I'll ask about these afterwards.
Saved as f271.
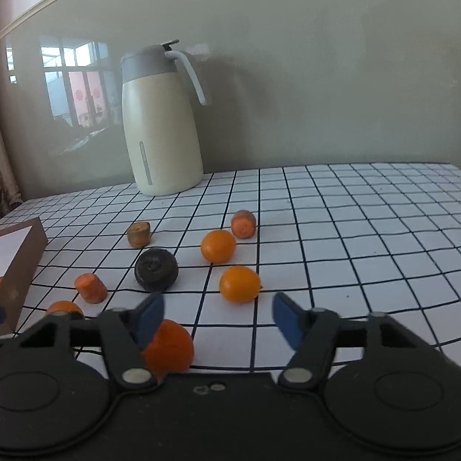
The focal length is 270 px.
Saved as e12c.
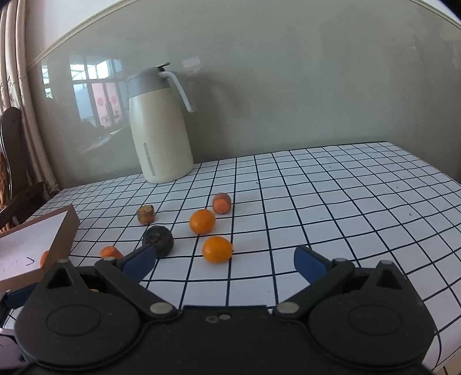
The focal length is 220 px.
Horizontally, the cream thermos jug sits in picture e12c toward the left.
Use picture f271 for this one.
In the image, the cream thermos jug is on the left.
